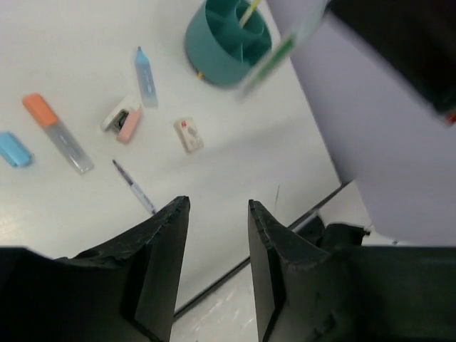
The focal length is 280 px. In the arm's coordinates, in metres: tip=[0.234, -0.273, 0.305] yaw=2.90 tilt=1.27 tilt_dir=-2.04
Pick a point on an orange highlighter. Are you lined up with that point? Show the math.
Orange highlighter: at (57, 132)
Where the gripper would land, going straight down: (98, 238)
Offset right in the image: about -0.073 m
Offset up in the image: about 0.131 m
Image right, in the arm's axes = (cos(yaw), sin(yaw)) = (cos(2.90), sin(2.90)) = (-0.971, 0.239)
Image up, in the arm's axes = (-sin(yaw), cos(yaw)) = (-0.239, -0.971)
Move = offset right * image right + offset up * image up = -0.073 * (-0.971, 0.239) + 0.131 * (-0.239, -0.971) = (0.040, -0.145) m
Target = tip + move = (0.234, -0.273) + (0.040, -0.145) = (0.274, -0.418) m
Length of the move = sqrt(0.040^2 + (-0.145)^2) = 0.150 m
Lined up (within 0.02 m)? 0.150 >= 0.02, so no
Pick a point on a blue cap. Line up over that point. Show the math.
Blue cap: at (14, 149)
Where the gripper would land, going straight down: (98, 238)
Offset right in the image: about -0.111 m
Offset up in the image: about 0.096 m
Image right, in the arm's axes = (cos(yaw), sin(yaw)) = (cos(2.90), sin(2.90)) = (-0.971, 0.239)
Image up, in the arm's axes = (-sin(yaw), cos(yaw)) = (-0.239, -0.971)
Move = offset right * image right + offset up * image up = -0.111 * (-0.971, 0.239) + 0.096 * (-0.239, -0.971) = (0.085, -0.120) m
Target = tip + move = (0.234, -0.273) + (0.085, -0.120) = (0.319, -0.393) m
Length of the move = sqrt(0.085^2 + (-0.120)^2) = 0.147 m
Lined up before moving (within 0.02 m)? 0.147 >= 0.02, so no
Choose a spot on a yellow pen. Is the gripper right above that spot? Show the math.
Yellow pen: at (248, 11)
Where the gripper would land, going straight down: (98, 238)
Offset right in the image: about 0.156 m
Offset up in the image: about 0.379 m
Image right, in the arm's axes = (cos(yaw), sin(yaw)) = (cos(2.90), sin(2.90)) = (-0.971, 0.239)
Image up, in the arm's axes = (-sin(yaw), cos(yaw)) = (-0.239, -0.971)
Move = offset right * image right + offset up * image up = 0.156 * (-0.971, 0.239) + 0.379 * (-0.239, -0.971) = (-0.242, -0.331) m
Target = tip + move = (0.234, -0.273) + (-0.242, -0.331) = (-0.008, -0.604) m
Length of the move = sqrt((-0.242)^2 + (-0.331)^2) = 0.410 m
Lined up (within 0.02 m)? 0.410 >= 0.02, so no
